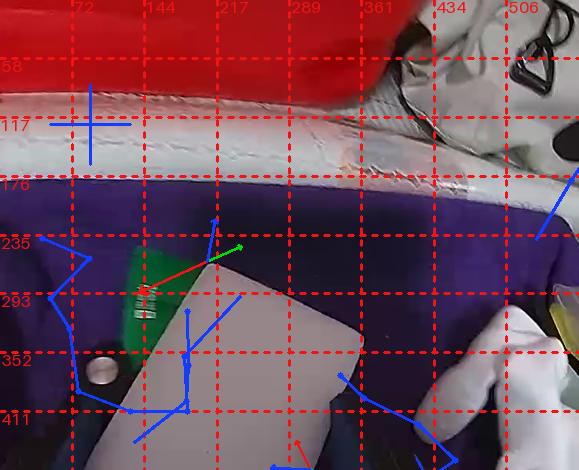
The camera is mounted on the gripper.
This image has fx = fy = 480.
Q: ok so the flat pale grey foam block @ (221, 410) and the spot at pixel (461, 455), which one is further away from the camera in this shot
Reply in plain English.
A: Of the flat pale grey foam block @ (221, 410) and the spot at pixel (461, 455), the more distant from the viewpoint is the spot at pixel (461, 455).
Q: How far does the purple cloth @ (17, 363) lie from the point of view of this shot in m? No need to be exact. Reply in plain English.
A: Measured from the camera, the purple cloth @ (17, 363) is 0.14 metres away.
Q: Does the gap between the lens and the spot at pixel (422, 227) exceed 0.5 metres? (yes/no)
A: no
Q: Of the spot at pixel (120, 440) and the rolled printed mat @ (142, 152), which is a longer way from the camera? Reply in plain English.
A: In this photo, of the spot at pixel (120, 440) and the rolled printed mat @ (142, 152), the more distant one is the rolled printed mat @ (142, 152).
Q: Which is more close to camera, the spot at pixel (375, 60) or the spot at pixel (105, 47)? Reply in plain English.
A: Between the spot at pixel (375, 60) and the spot at pixel (105, 47), the one more in the foreground is the spot at pixel (105, 47).
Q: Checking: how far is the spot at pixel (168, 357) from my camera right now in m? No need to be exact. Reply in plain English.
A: From the viewpoint of this photo, the spot at pixel (168, 357) is 0.12 metres away.
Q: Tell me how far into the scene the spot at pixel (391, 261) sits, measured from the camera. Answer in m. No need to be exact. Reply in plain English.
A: The camera is separated from the spot at pixel (391, 261) by 0.23 metres.
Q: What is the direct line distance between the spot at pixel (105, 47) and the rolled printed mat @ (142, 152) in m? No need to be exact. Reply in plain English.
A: Straight-line distance, the spot at pixel (105, 47) to the rolled printed mat @ (142, 152): 0.08 metres.
